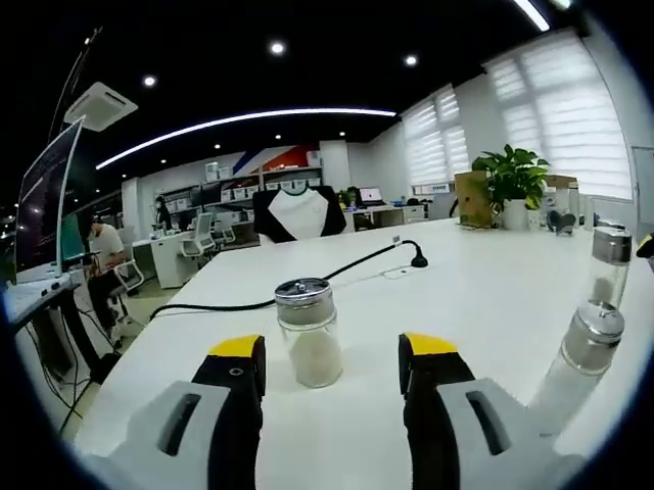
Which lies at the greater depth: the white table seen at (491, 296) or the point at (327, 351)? the white table seen at (491, 296)
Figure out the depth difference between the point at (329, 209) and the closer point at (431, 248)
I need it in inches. about 21.7 inches
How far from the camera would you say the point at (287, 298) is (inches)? about 5.6 inches
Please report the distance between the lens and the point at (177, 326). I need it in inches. about 9.8 inches
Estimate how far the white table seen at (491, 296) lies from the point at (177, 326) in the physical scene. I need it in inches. about 18.8 inches
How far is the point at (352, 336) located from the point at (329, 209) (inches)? about 36.4 inches
